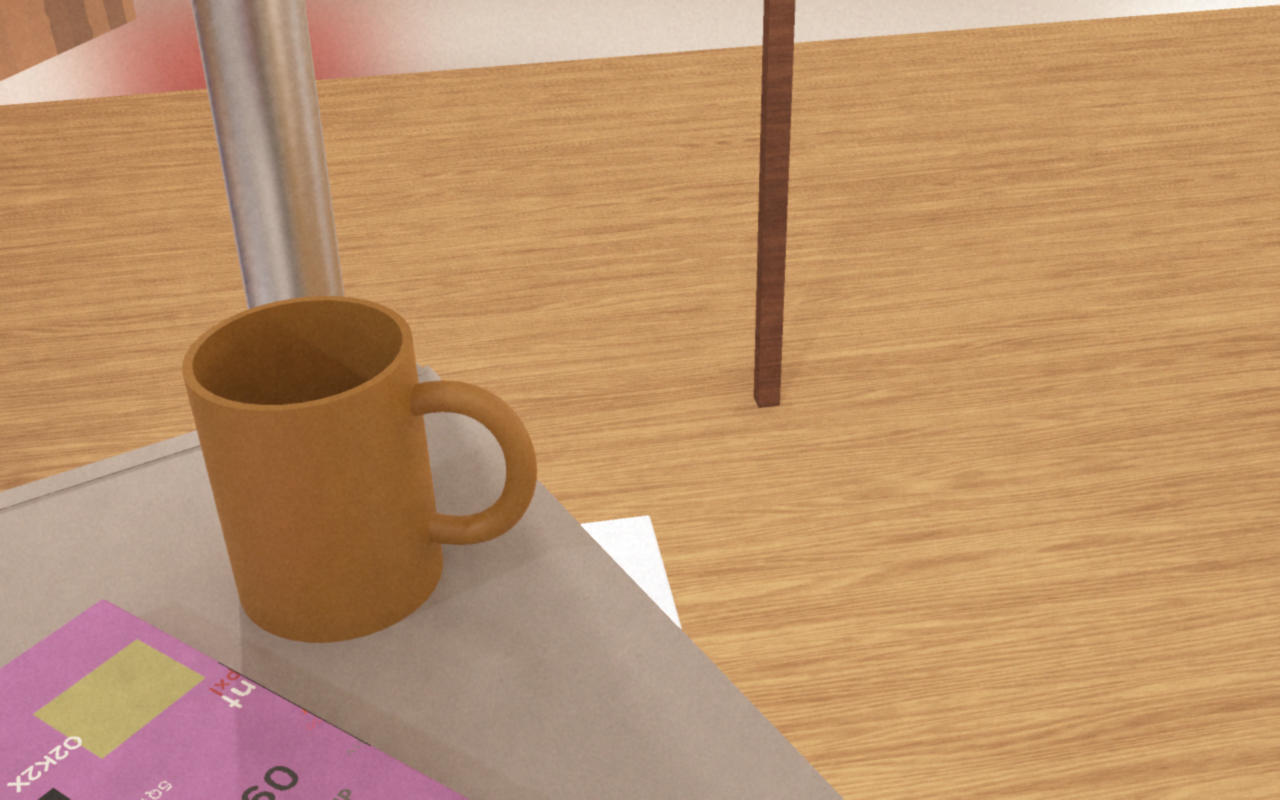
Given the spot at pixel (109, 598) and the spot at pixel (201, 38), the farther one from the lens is the spot at pixel (201, 38).
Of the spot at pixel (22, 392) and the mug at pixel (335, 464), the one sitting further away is the spot at pixel (22, 392).
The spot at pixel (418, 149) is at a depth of 4.48 m.
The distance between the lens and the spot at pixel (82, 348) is 3.37 m.
